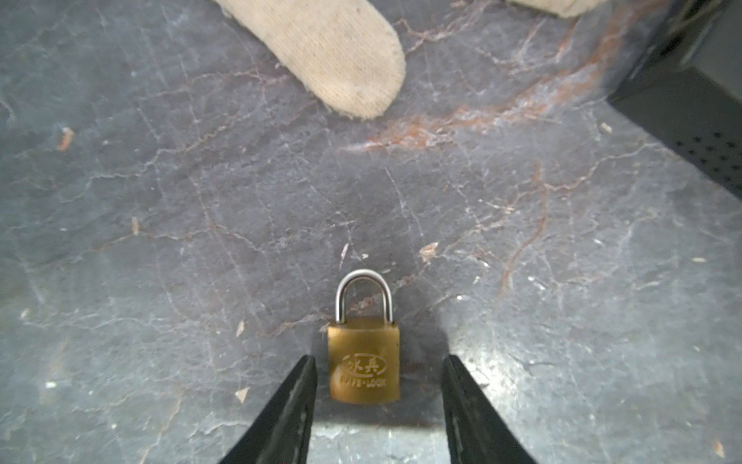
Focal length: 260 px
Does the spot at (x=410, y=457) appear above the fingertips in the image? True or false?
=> false
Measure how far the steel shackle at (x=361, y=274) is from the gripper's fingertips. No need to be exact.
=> 3 cm
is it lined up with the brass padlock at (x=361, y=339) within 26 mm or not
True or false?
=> true
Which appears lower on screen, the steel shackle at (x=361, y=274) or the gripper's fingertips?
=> the gripper's fingertips
